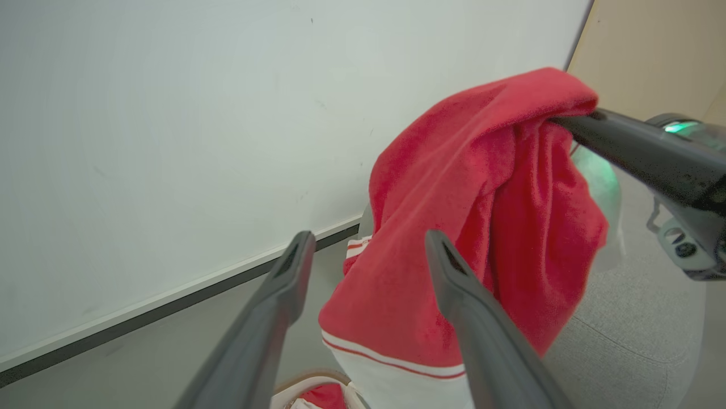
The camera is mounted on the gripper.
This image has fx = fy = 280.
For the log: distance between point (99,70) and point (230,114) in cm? About 20.0 centimeters, straight-line.
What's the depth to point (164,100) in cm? 46.2 centimeters, roughly.
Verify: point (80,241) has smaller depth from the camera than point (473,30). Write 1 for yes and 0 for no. 1
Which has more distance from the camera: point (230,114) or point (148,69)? Point (230,114) is more distant.
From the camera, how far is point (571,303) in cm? Around 12.5 centimeters.
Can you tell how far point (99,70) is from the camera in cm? The camera is 39.1 centimeters from point (99,70).
